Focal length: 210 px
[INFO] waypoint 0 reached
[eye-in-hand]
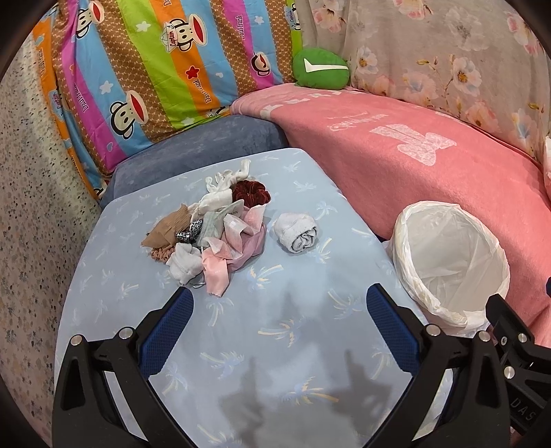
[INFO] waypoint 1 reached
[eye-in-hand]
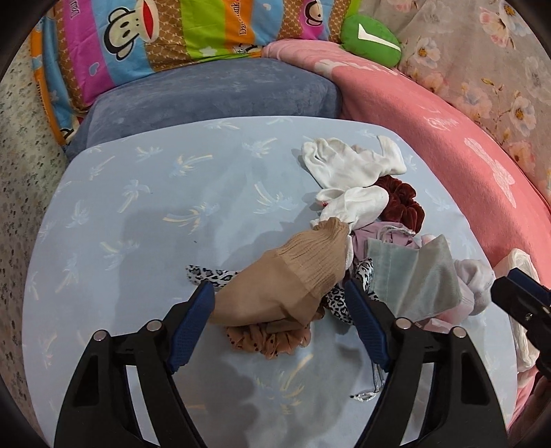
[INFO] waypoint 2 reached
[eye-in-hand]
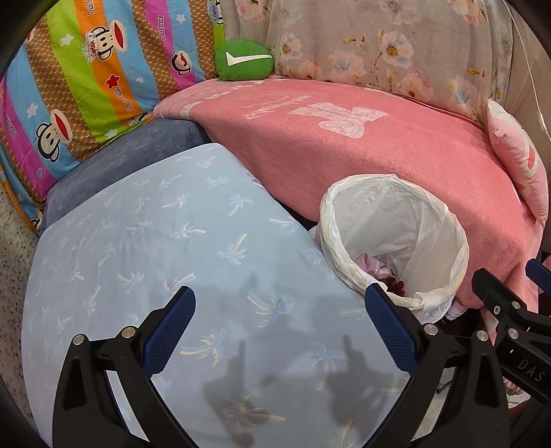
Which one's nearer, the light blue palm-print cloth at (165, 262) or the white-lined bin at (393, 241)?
the light blue palm-print cloth
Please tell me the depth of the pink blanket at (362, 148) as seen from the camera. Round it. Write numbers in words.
thirty-eight centimetres
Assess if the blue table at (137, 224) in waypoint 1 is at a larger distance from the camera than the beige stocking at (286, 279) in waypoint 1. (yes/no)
yes
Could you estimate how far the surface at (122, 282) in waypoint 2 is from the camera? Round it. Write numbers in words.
twenty-four centimetres
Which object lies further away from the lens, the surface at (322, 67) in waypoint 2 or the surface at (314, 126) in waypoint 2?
the surface at (322, 67) in waypoint 2
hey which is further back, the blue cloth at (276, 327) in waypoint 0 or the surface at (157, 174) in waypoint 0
the surface at (157, 174) in waypoint 0
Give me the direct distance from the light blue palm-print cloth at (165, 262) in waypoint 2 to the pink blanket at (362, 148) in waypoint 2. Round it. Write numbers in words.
forty centimetres
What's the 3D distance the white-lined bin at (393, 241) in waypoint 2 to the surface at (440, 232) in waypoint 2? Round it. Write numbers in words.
thirteen centimetres
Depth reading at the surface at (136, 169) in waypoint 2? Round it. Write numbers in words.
fifty-seven centimetres
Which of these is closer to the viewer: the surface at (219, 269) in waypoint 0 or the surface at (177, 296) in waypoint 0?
the surface at (177, 296) in waypoint 0
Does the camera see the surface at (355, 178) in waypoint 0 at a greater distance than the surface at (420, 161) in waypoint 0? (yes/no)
yes
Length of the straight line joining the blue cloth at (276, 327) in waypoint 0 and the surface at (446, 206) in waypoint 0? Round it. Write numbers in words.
thirty-eight centimetres
